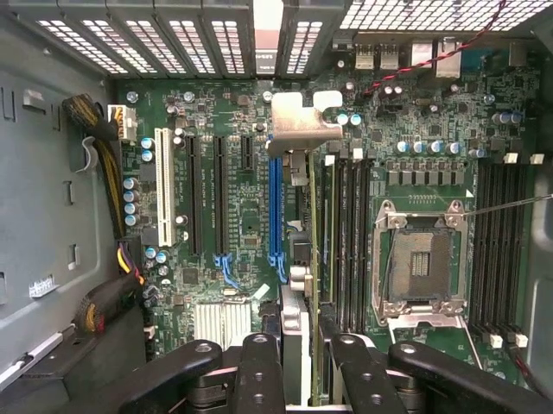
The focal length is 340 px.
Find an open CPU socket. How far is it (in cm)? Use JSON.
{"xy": [419, 260], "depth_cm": 26.9}
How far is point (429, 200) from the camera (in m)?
0.266
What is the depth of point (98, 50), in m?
0.192
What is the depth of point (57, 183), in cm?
18.9
